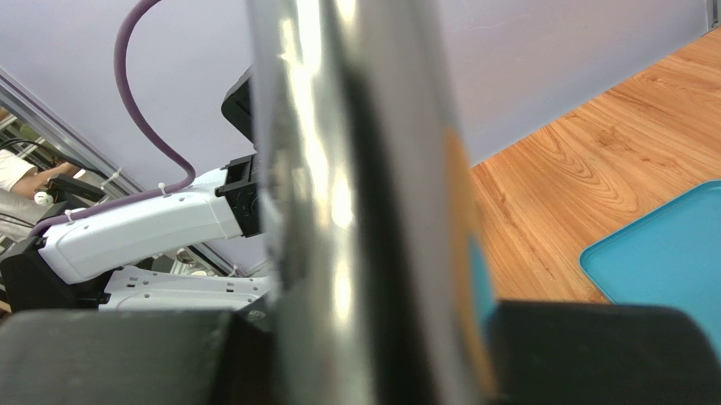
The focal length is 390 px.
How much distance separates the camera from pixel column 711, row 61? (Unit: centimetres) 56.4
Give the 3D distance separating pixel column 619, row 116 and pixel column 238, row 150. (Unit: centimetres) 62.5
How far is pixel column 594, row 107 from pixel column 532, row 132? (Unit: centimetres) 10.1
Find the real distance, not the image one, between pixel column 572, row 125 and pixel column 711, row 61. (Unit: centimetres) 20.0
